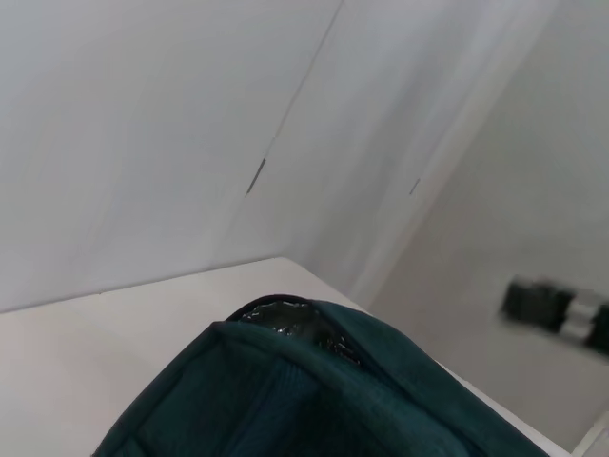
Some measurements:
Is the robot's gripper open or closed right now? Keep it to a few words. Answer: Can't tell from this view
How far off is the white wall at <144, 125> from whoever took this picture? Answer: About 0.43 m.
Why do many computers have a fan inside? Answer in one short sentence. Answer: The fan moves air to keep the parts from overheating.
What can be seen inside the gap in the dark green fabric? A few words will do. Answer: Shiny black material
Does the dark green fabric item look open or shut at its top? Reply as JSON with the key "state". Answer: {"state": "open"}
What's the extra depth of the surface at <515, 193> beyond the pale desk at <104, 324>? Answer: About 1.06 m.
